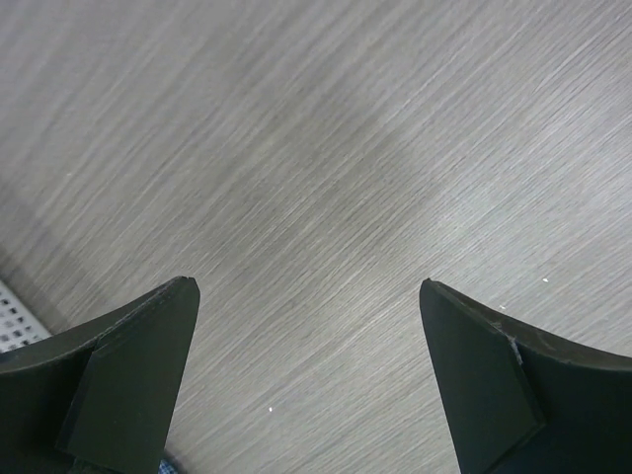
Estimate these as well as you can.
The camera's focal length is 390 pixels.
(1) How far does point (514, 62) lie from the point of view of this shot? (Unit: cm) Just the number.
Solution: 25.1
